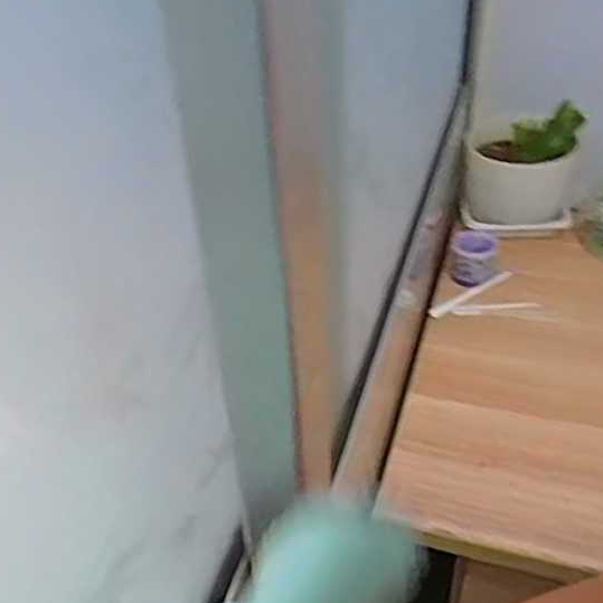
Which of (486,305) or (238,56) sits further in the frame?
(486,305)

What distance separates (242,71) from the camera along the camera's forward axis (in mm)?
227

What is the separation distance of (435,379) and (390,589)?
1.743 feet

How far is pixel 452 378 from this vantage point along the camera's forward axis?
770mm

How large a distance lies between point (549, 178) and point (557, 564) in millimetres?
511

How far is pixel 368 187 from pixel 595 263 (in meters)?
0.551

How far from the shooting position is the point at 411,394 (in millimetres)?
748

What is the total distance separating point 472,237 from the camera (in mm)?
908

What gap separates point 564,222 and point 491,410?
1.085 feet

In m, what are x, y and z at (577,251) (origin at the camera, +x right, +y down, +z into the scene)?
(0.343, -0.061, 0.929)

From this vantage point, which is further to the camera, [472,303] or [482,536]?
[472,303]

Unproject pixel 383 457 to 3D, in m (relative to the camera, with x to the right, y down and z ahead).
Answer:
(0.077, 0.148, 0.684)

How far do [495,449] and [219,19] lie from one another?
56.2 cm

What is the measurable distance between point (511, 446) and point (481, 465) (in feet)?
0.125

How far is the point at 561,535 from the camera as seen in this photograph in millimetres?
613

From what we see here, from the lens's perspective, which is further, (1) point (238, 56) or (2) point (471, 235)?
(2) point (471, 235)

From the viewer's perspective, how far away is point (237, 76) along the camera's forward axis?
0.229 meters

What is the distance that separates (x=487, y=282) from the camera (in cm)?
88.1

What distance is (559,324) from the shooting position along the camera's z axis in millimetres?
832

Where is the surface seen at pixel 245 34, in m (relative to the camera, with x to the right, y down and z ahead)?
(-0.017, -0.079, 0.219)

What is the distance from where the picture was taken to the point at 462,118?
97.0 centimetres

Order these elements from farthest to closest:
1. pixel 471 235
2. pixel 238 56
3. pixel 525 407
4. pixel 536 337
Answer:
pixel 471 235 → pixel 536 337 → pixel 525 407 → pixel 238 56

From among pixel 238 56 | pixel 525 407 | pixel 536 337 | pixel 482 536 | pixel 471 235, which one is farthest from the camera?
pixel 471 235
